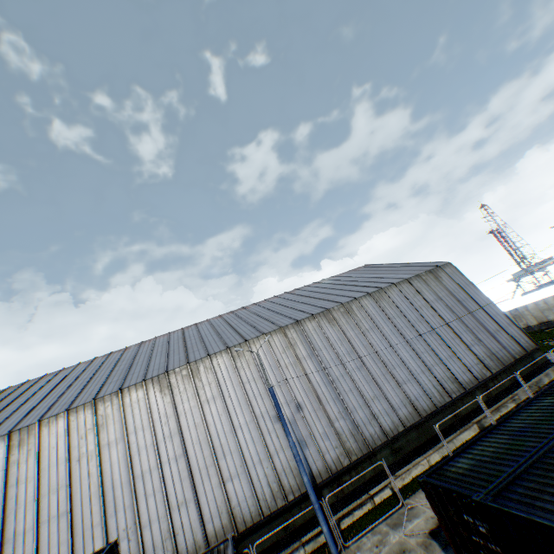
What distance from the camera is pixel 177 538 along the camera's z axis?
45.4 ft

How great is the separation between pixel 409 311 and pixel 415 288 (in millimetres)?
2691

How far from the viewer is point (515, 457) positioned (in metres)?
8.66

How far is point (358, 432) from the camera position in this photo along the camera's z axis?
17562 mm

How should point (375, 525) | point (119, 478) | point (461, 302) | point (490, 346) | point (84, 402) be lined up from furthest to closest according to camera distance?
point (461, 302) > point (490, 346) > point (84, 402) > point (119, 478) > point (375, 525)

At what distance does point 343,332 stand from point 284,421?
9692 millimetres

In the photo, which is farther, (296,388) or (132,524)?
(296,388)

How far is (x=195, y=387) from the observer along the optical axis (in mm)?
18188

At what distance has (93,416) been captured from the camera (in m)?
16.7

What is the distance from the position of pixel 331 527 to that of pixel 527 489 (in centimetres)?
1095

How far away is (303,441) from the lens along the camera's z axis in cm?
1698

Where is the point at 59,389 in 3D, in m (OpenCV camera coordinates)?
(-16.80, 8.65, 21.38)

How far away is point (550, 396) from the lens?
11.5m

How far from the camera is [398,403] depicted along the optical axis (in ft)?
61.9

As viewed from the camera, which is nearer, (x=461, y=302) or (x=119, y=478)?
(x=119, y=478)

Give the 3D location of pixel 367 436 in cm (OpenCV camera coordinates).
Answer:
(570, 1006, 1745)

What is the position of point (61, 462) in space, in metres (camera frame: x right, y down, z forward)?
(-11.84, 10.22, 15.25)

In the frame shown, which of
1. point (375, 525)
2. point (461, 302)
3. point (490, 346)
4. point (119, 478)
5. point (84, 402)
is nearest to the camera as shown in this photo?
point (375, 525)

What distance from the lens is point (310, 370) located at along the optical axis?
64.7 ft

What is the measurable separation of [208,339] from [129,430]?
8.64 m

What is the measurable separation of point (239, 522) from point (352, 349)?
1249 centimetres

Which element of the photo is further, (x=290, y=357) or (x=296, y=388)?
(x=290, y=357)

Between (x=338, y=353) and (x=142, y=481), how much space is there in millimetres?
14209
